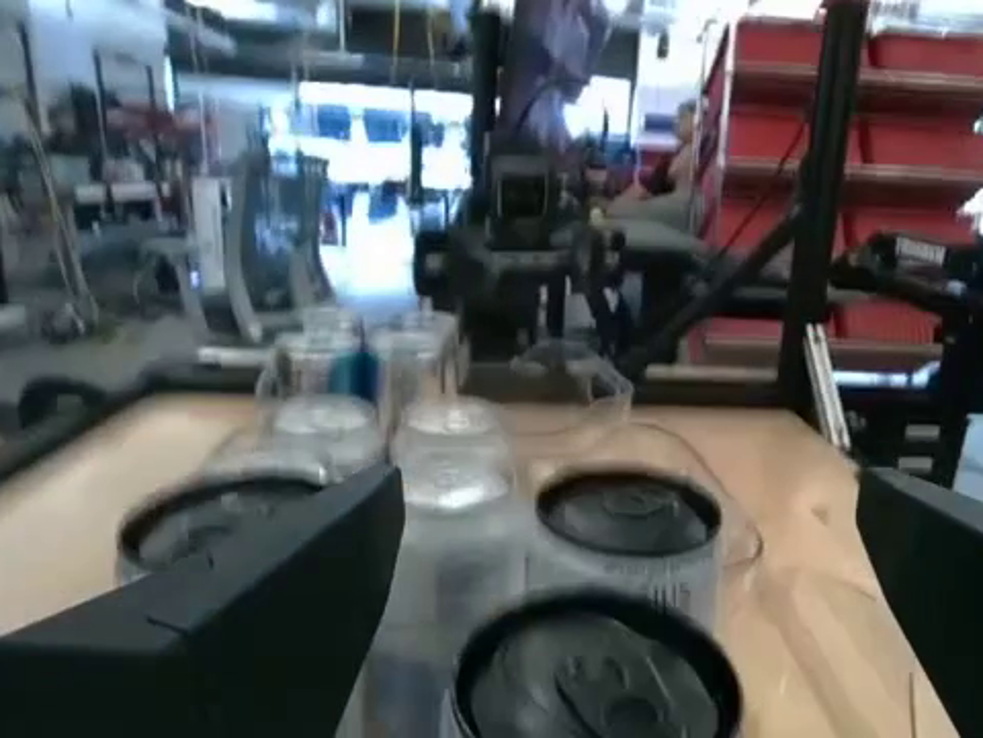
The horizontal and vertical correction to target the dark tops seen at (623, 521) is 0 centimeters left and 5 centimeters down.
